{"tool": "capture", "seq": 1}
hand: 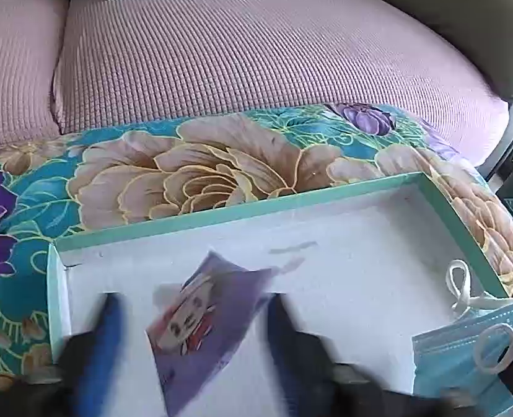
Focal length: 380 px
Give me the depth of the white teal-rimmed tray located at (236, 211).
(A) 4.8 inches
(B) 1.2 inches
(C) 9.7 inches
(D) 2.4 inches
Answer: C
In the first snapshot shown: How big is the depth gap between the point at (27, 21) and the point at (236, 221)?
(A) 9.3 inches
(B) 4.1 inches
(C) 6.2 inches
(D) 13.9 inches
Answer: A
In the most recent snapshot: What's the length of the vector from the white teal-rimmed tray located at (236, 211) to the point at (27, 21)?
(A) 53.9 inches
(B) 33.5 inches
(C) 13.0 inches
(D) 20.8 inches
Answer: D
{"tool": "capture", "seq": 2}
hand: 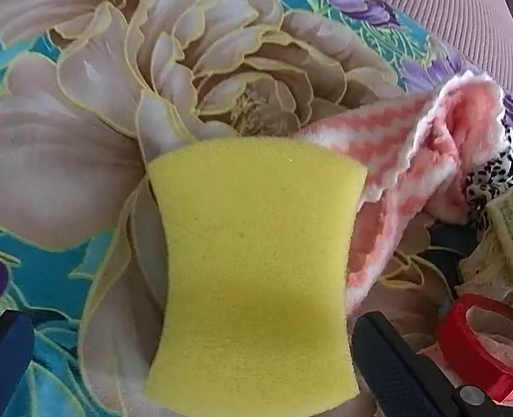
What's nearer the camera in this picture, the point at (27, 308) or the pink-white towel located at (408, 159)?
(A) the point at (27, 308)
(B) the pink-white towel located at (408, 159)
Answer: A
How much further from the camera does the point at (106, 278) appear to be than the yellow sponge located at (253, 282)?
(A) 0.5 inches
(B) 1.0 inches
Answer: B
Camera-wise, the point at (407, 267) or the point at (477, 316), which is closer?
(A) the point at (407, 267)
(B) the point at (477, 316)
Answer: B
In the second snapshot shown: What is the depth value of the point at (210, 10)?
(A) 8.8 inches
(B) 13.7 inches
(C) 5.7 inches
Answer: A
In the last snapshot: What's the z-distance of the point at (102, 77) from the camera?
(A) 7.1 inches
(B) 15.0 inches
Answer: A
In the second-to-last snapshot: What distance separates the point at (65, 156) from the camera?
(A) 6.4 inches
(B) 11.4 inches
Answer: B
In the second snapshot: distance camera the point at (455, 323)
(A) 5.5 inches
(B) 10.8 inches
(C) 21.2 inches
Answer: A
